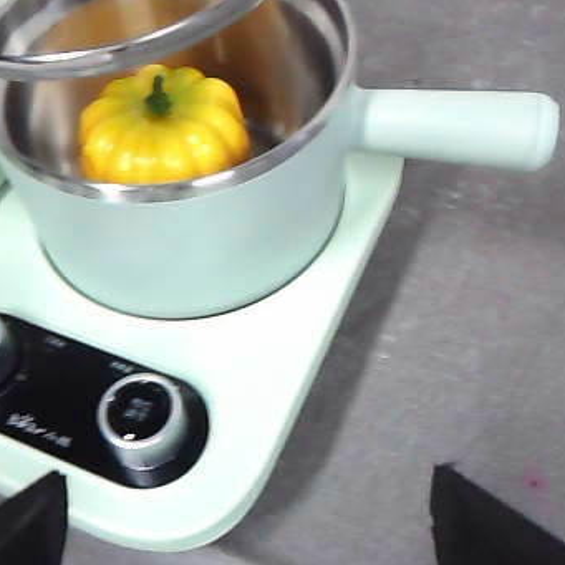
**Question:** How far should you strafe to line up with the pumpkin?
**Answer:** 3.7 centimetres left

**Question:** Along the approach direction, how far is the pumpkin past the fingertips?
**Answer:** 23.9 centimetres

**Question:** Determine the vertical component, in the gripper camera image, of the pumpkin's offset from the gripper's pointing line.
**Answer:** 3.2 centimetres up

